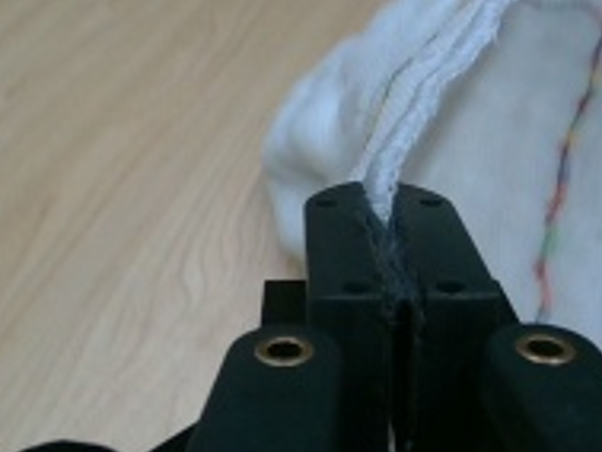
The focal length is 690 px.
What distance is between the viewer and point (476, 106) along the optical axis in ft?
0.938

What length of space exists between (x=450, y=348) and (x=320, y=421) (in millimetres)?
25

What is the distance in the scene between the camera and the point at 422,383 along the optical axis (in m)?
0.085

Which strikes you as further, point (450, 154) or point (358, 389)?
point (450, 154)

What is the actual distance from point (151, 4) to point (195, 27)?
34 mm

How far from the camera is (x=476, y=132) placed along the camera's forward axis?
0.276 meters

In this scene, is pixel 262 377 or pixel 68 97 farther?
pixel 68 97

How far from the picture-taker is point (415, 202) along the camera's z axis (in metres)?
0.115

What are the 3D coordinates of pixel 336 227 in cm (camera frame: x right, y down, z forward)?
(0.5, 0.0, 10.6)

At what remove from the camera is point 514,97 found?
28.7 centimetres

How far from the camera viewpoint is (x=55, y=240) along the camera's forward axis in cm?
26.5

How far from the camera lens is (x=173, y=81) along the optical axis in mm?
319

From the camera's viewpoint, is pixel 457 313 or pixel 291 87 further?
pixel 291 87

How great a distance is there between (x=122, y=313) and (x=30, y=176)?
8.7 cm

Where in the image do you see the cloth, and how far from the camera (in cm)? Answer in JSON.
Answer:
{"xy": [476, 103], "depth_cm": 28.7}

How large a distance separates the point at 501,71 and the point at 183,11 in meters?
0.161

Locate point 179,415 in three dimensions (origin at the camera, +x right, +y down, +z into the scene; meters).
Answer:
(-0.037, 0.059, 0.212)

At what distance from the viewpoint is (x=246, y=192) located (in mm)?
270
